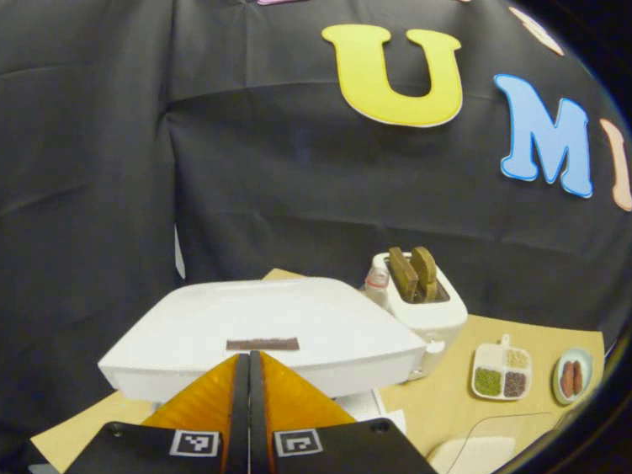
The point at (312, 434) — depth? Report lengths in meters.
Estimated at 0.063 meters.

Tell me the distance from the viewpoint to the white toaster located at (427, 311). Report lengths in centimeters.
38.4 centimeters or so.

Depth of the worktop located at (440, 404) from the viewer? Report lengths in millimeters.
360 millimeters or so.

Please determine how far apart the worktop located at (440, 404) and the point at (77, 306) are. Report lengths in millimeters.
Roughly 926 millimeters.

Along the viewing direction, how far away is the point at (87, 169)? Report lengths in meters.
It's roughly 0.499 meters from the lens.

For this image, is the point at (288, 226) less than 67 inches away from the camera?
yep

